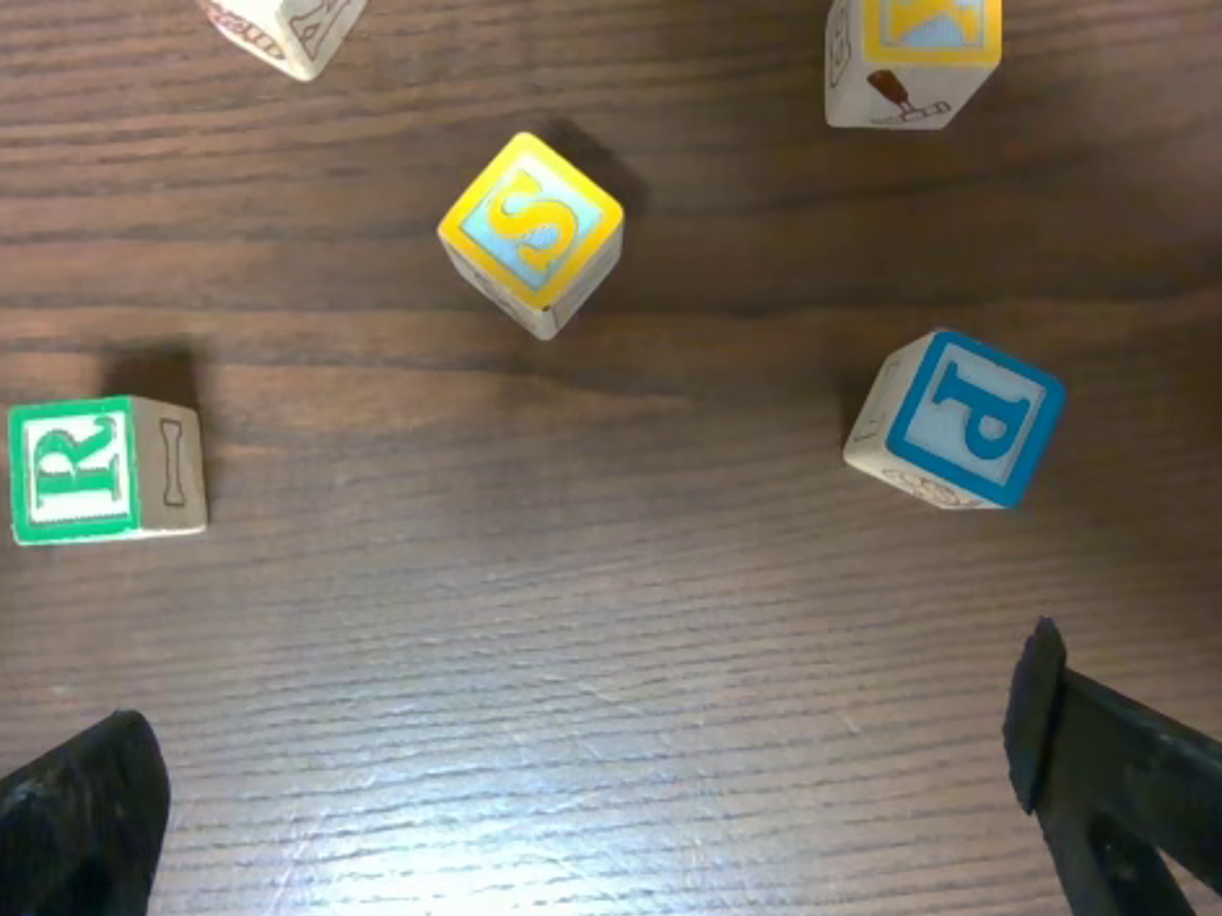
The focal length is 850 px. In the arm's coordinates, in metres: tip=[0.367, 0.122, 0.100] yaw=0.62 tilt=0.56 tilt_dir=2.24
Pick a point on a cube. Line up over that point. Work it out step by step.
Cube: at (102, 452)
Going straight down, the gripper lands at: (586, 667)
Gap right in the image ≈ -0.103 m
Gap up in the image ≈ 0.047 m
Image right, in the arm's axes = (cos(yaw), sin(yaw)) = (cos(0.62), sin(0.62)) = (0.814, 0.581)
Image up, in the arm's axes = (-sin(yaw), cos(yaw)) = (-0.581, 0.814)
Move = gap right × image right + gap up × image up = -0.103 × (0.814, 0.581) + 0.047 × (-0.581, 0.814) = (-0.111, -0.022) m
New position = tip + move = (0.367, 0.122) + (-0.111, -0.022) = (0.256, 0.100) m
Length of the move = √((-0.111)² + (-0.022)²) = 0.113 m
Lined up already (within 0.02 m)? 0.113 ≥ 0.02, so no
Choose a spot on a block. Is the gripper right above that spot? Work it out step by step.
Block: at (535, 224)
Going straight down, the gripper lands at: (586, 667)
Gap right in the image ≈ -0.011 m
Gap up in the image ≈ 0.096 m
Image right, in the arm's axes = (cos(yaw), sin(yaw)) = (cos(0.62), sin(0.62)) = (0.814, 0.581)
Image up, in the arm's axes = (-sin(yaw), cos(yaw)) = (-0.581, 0.814)
Move = gap right × image right + gap up × image up = -0.011 × (0.814, 0.581) + 0.096 × (-0.581, 0.814) = (-0.065, 0.072) m
New position = tip + move = (0.367, 0.122) + (-0.065, 0.072) = (0.302, 0.194) m
Length of the move = √((-0.065)² + 0.072²) = 0.097 m
Lined up (within 0.02 m)? 0.097 ≥ 0.02, so no
